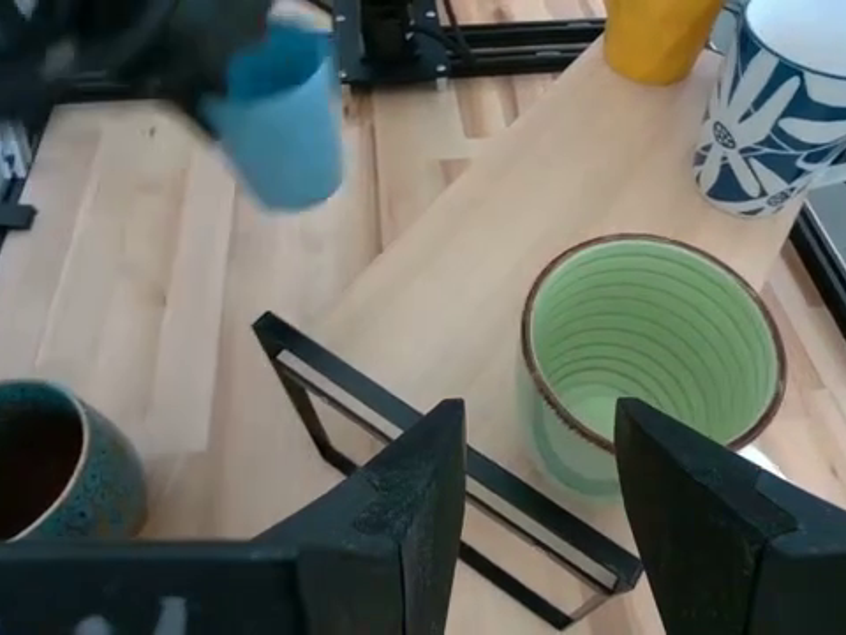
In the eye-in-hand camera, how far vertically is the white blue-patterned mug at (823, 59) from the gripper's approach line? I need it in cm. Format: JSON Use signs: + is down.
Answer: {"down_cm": -7.8}
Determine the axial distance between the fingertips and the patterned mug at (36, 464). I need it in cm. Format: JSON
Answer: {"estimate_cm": 21.3}
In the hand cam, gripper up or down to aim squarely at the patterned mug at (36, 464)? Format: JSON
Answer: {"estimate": "down"}
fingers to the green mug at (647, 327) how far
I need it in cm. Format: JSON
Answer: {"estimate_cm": 14.0}
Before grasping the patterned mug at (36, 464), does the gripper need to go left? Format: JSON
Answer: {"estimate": true}
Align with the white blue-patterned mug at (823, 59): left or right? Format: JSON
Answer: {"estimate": "right"}
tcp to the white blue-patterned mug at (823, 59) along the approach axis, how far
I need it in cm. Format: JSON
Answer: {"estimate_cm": 21.3}
